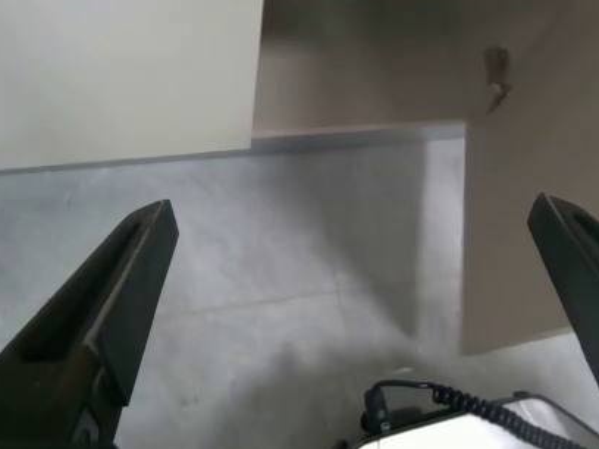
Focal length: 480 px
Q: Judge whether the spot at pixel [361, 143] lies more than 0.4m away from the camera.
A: yes
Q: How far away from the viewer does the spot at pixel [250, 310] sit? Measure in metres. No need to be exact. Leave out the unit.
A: 0.76
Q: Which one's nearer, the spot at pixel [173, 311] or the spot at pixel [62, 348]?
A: spot at pixel [62, 348]
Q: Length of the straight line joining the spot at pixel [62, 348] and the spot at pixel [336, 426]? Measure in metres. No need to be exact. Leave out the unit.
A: 0.70
